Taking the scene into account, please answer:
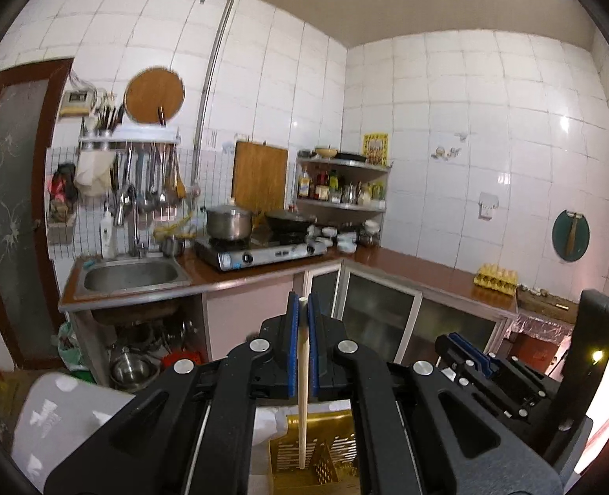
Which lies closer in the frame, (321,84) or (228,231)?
(228,231)

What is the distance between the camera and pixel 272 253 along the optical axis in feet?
3.960

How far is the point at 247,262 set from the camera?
1101mm

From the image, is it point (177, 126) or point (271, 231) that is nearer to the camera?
point (177, 126)

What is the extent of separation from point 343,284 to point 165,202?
46.05 inches

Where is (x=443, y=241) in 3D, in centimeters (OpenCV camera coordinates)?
(100.6, -3.6, 155.2)

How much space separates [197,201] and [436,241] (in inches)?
64.79

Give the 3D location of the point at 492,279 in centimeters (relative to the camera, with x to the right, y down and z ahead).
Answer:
(109.0, 19.5, 109.1)

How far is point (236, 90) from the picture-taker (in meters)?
1.304

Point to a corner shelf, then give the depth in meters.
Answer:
[342,190], 1.819 meters

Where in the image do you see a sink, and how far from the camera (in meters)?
(130,276), 0.849 meters

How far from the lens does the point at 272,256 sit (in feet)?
3.970

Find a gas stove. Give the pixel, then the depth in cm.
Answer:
[259, 252], 115.6 cm

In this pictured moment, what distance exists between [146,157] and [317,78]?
1.532m

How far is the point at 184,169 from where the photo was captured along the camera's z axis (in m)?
1.226

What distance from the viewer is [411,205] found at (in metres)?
1.708

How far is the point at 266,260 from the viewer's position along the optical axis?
1.177 metres

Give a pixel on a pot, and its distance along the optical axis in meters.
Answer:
(228,223), 1.132 meters

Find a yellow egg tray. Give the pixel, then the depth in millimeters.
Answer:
[497, 280], 1062 millimeters

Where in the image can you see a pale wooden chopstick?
(303, 386)

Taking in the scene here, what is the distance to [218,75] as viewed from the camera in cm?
118.6

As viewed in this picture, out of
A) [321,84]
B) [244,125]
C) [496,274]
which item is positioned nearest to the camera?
[496,274]

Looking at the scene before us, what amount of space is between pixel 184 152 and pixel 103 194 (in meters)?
0.536
